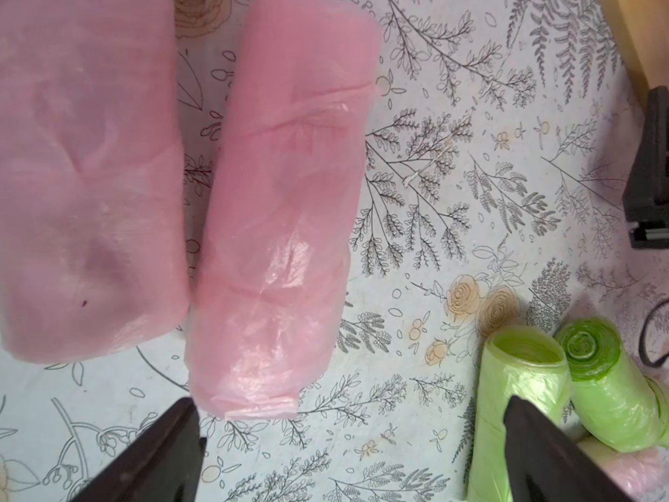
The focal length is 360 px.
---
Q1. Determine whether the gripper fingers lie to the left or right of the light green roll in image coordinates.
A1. left

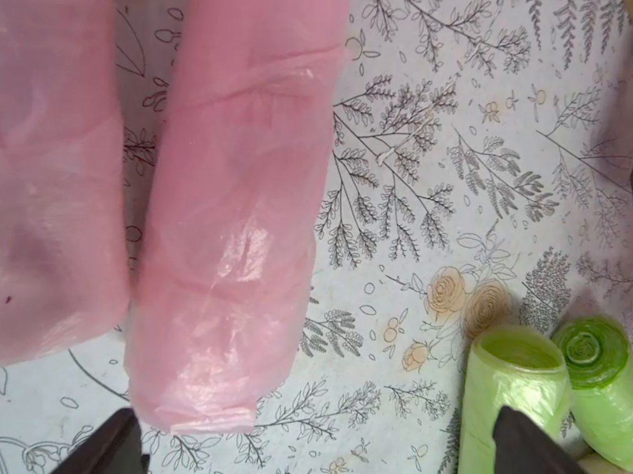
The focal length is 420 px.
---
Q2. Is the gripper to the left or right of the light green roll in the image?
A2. left

